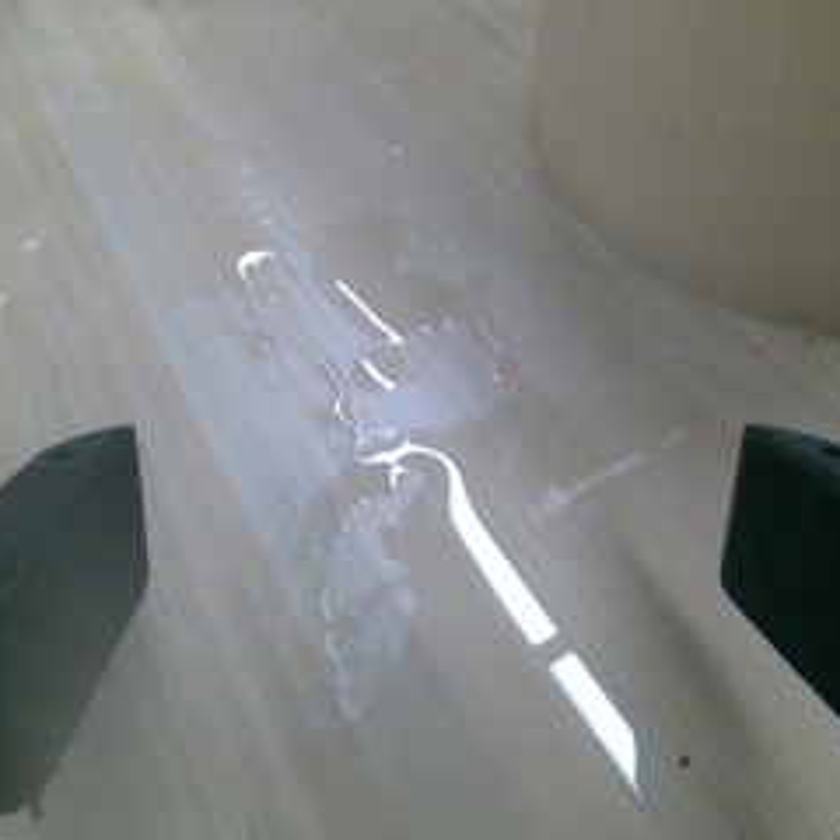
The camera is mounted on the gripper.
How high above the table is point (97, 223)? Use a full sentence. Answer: Point (97, 223) is 0.0 cm above the table.
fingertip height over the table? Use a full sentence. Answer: To bring its tips level with the table, the hand must descend 2.0 cm.
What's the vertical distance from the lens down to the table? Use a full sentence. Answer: The lens's height over the table is 11.8 cm.
